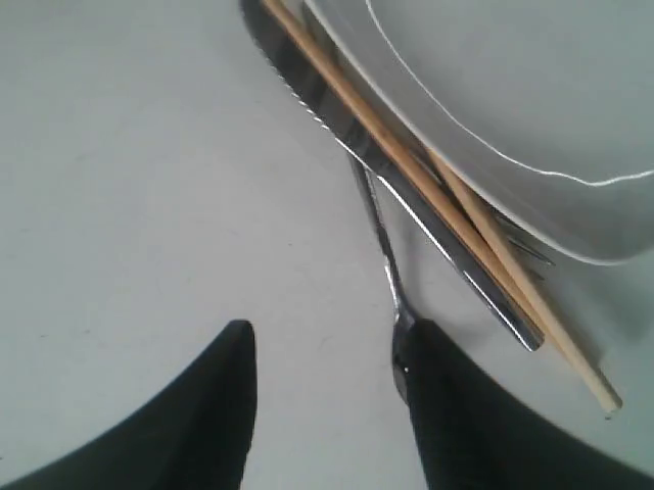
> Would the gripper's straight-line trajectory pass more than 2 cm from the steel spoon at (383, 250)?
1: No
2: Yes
2
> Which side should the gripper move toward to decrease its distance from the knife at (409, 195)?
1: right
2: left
1
